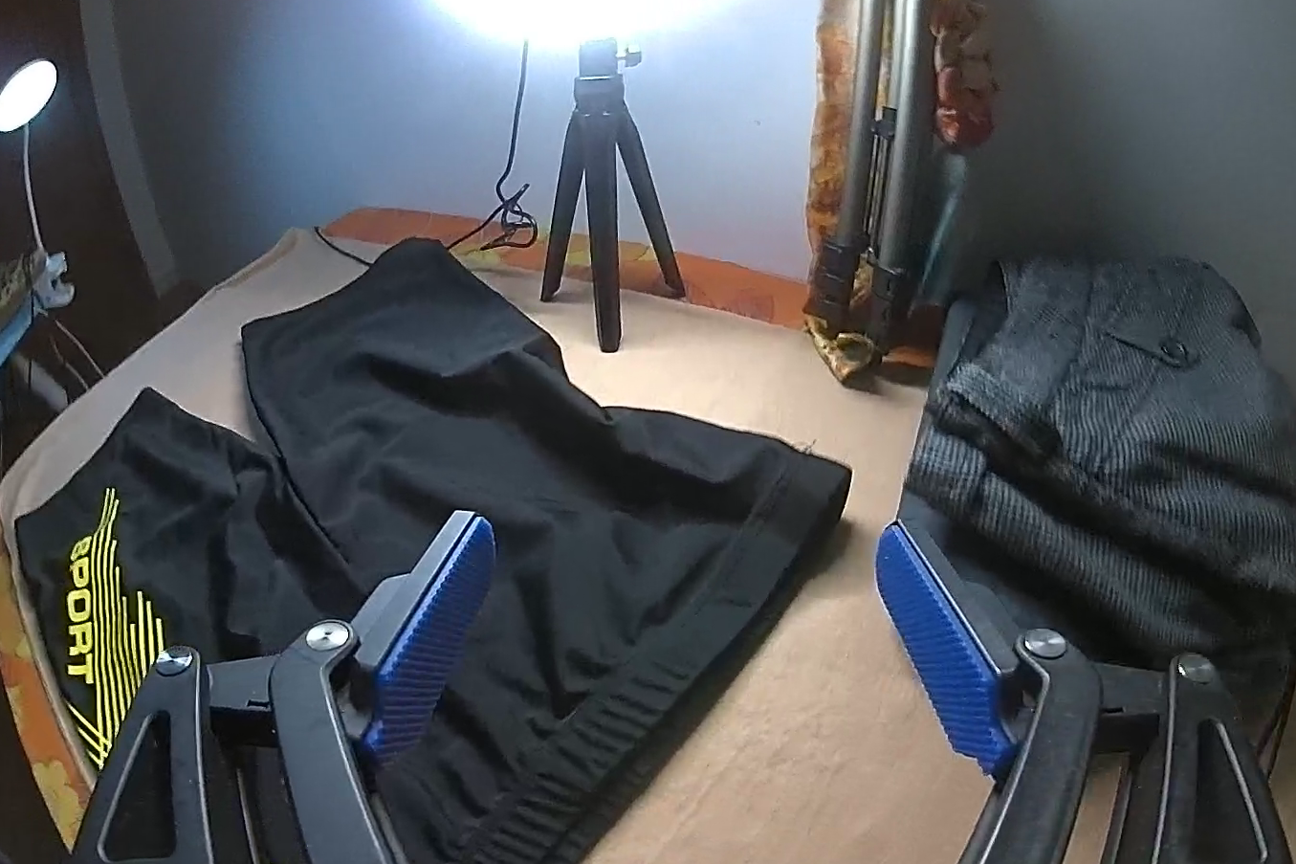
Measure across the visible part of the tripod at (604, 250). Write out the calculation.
Actual span ≈ 16.8 cm
Edges: (573, 93), (621, 336)
Span in pixels = √((621 - 573)² + (336 - 93)²) = 248 px
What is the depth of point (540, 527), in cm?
26.6
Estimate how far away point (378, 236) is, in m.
0.579
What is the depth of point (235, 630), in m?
0.206
